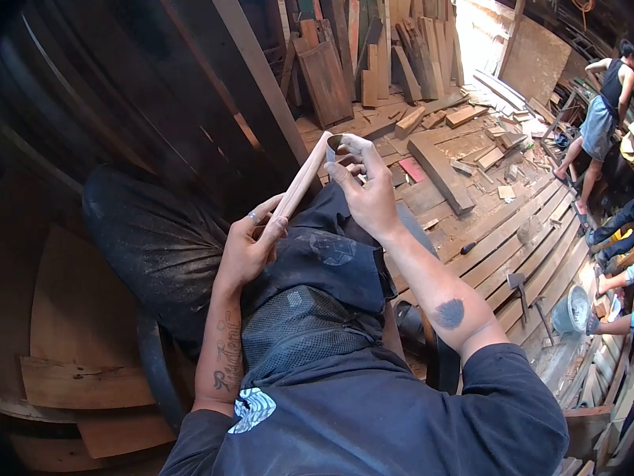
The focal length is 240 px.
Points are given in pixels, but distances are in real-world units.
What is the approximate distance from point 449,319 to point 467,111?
1.87 m

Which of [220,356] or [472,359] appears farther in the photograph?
[220,356]

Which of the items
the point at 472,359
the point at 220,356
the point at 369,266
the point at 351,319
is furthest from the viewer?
the point at 369,266

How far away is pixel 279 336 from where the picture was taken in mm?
317

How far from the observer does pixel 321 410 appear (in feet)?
0.67

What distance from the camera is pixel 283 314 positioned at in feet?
1.19

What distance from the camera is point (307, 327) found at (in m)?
0.33

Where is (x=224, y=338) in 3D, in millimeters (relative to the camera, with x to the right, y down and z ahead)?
(-142, 153, 330)

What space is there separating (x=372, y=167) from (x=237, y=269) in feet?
0.77

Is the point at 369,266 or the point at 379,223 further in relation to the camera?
the point at 369,266

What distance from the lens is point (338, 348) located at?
0.32 m

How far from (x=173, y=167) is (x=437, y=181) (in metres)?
1.26

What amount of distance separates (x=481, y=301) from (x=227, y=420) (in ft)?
1.37

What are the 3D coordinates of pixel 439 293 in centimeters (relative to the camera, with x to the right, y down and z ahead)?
(17.6, 8.0, 31.3)

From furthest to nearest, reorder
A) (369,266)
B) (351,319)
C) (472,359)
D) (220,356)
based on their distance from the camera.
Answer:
(369,266) → (351,319) → (220,356) → (472,359)

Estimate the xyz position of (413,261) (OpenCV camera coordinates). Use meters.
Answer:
(0.136, 0.034, 0.323)

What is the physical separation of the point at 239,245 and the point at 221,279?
5.7 centimetres

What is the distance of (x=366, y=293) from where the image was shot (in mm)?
457

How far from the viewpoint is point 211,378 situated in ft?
1.02

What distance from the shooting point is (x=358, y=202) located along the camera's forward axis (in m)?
0.32

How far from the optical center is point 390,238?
33.1cm

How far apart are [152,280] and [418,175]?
134.5 cm
